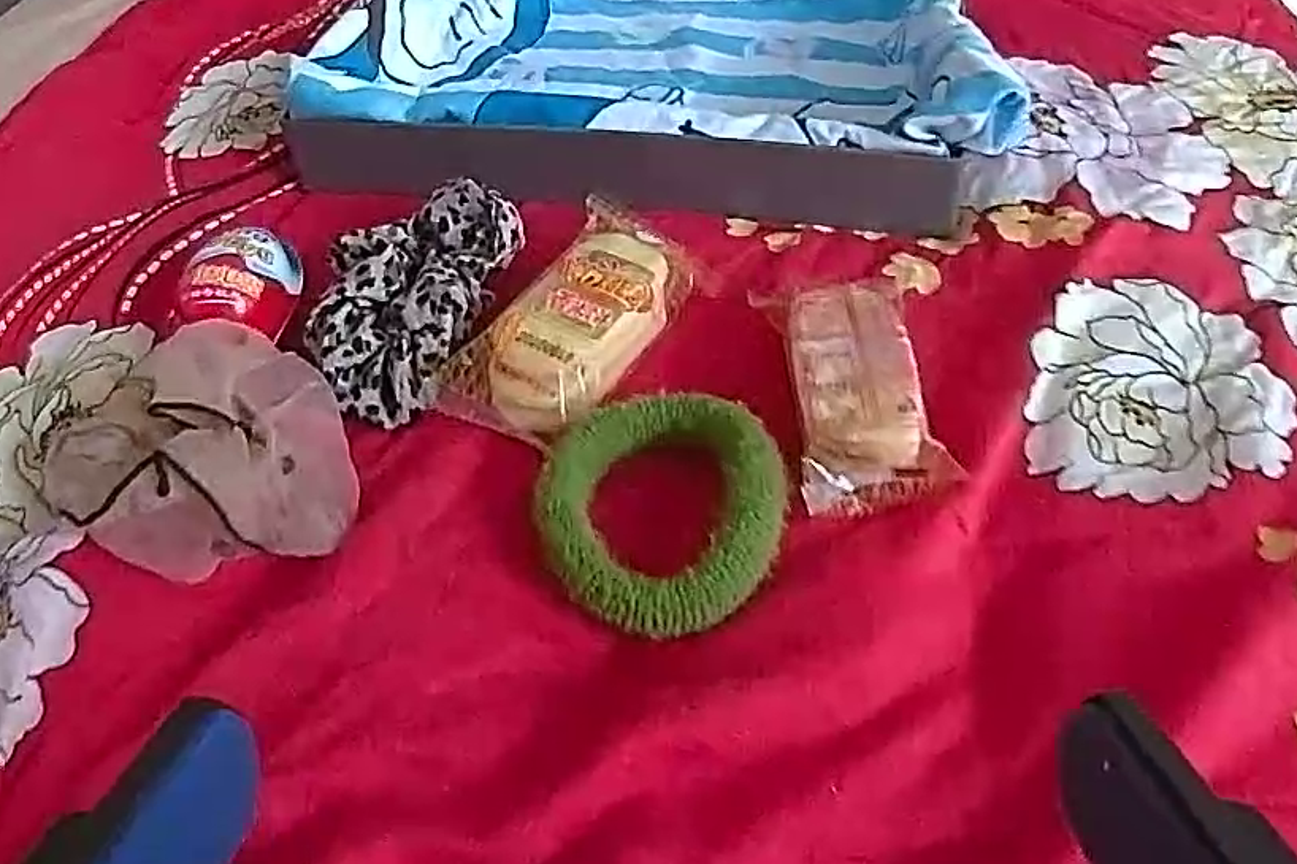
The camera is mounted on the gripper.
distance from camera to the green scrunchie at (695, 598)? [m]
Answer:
0.264 m.
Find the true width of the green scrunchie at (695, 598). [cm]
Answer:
7.2 cm.
